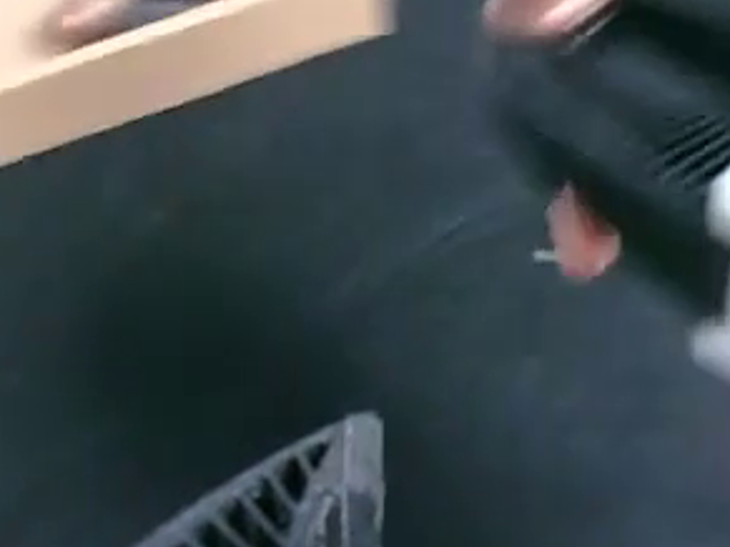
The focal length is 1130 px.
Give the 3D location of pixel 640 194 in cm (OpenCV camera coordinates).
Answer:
(4.0, -1.1, 16.1)

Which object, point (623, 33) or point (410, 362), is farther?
point (410, 362)

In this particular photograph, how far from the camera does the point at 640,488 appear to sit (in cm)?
32.8

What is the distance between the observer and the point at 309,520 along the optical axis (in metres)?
0.114

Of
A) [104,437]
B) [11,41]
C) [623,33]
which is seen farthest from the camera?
[11,41]

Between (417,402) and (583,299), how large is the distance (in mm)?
63

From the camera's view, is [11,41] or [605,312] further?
[11,41]

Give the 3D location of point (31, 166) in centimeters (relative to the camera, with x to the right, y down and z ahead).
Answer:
(-11.3, -3.6, 39.8)

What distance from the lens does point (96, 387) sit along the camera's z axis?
360 millimetres

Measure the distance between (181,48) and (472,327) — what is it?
0.428ft

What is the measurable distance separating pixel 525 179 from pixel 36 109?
16.1 cm

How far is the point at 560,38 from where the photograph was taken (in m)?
0.190

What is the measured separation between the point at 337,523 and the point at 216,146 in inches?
11.37

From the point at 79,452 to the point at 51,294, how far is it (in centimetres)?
5.5

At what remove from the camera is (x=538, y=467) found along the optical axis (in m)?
0.334

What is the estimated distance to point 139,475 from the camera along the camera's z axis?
1.136 ft

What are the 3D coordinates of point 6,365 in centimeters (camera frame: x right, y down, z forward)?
(-11.2, 2.9, 36.7)

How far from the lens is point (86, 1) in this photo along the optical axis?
1.395 feet

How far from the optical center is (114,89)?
38.3 cm

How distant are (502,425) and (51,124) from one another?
0.181 metres

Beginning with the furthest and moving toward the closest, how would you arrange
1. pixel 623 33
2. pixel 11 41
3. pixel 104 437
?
pixel 11 41
pixel 104 437
pixel 623 33

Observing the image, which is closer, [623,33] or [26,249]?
[623,33]

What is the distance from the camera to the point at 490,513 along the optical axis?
330 millimetres
